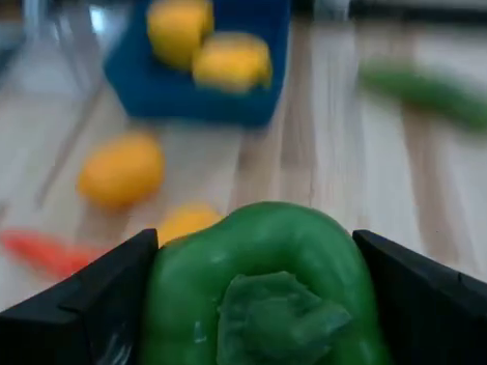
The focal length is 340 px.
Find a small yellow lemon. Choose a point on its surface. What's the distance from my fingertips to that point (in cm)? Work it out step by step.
Where the fingertips would meet: at (257, 246), depth ≈ 10.9 cm
Small yellow lemon: at (122, 174), depth ≈ 28.7 cm
Forward = object depth − fingertip depth = 28.7 − 10.9 = 17.8 cm
Right of the fingertips ≈ -9.8 cm
Down from the fingertips ≈ -3.1 cm
Total distance = √(forward² + right² + down²) = √(17.8² + (-9.8)² + (-3.1)²) = 20.6 cm
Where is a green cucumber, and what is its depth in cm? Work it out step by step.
Position in the image: (433, 91)
Edges: (428, 109), (441, 75)
Apparent size = √((441 − 428)² + (109 − 75)²) = 36 px
Actual size ≈ 4.0 cm
Depth = focal length × actual size ÷ apparent size = 340 × 4.0 ÷ 36 = 37.8 cm
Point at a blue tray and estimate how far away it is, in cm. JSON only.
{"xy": [160, 93], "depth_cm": 34.1}
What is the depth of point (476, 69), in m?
0.441
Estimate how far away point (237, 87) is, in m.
0.328
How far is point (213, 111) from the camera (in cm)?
35.3
